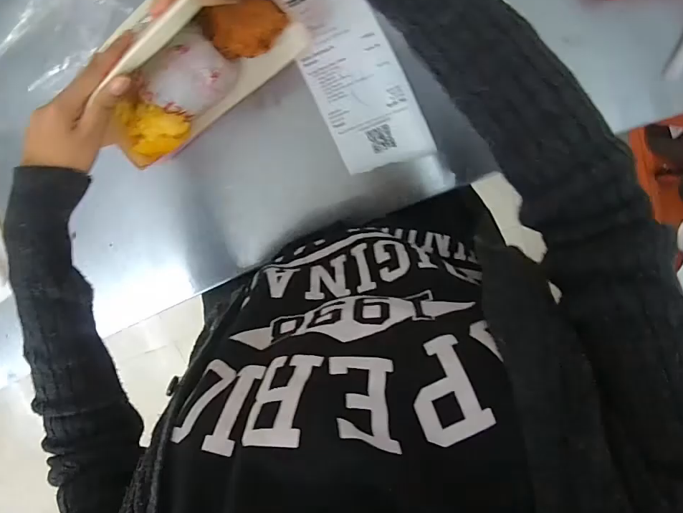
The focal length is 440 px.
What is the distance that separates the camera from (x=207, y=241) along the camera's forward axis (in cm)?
49.6

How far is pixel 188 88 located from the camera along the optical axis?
0.33m

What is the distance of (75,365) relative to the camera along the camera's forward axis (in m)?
0.26

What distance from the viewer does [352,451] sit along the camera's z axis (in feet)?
0.51

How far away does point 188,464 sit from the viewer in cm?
17.2

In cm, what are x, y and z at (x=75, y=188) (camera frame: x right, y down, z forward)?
(-17.4, -5.2, 25.4)

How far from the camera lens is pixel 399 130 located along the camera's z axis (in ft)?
1.21

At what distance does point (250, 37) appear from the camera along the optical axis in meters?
0.32

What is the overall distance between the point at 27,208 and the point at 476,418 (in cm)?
28.1

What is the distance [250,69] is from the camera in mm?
359

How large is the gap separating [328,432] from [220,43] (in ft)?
1.04

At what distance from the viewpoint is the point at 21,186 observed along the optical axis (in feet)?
0.76

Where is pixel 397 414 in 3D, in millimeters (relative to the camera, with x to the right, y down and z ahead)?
(25, 66, 179)

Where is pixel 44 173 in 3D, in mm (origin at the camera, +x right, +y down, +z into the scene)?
(-186, -61, 233)
